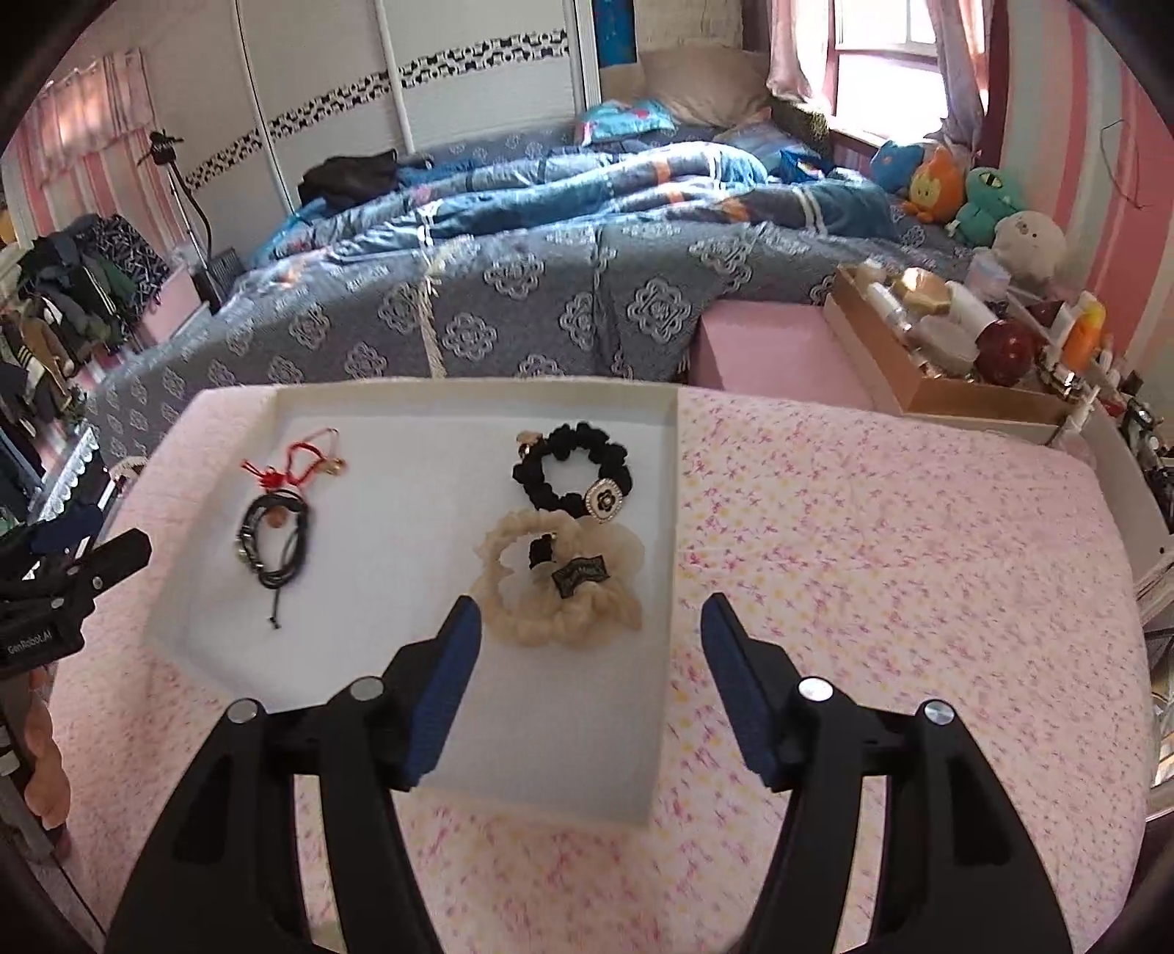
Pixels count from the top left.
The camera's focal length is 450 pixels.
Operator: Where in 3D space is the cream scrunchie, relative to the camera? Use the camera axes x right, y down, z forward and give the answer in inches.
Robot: (-0.8, 2.5, 8.1)
